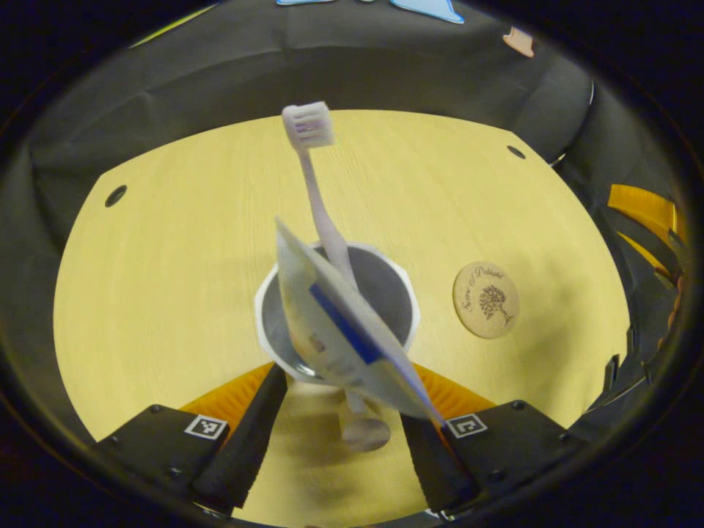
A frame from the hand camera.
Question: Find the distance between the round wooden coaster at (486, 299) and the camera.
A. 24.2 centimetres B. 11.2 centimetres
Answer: A

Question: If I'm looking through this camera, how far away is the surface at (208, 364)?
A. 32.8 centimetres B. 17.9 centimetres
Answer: B

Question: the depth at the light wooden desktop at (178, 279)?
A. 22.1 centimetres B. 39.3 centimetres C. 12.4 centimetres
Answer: A

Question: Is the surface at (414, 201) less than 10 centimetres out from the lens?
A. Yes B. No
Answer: B

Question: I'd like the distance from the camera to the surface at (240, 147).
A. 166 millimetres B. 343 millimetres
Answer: B

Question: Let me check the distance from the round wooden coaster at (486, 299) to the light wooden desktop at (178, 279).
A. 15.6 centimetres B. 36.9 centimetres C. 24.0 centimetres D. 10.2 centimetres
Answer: B

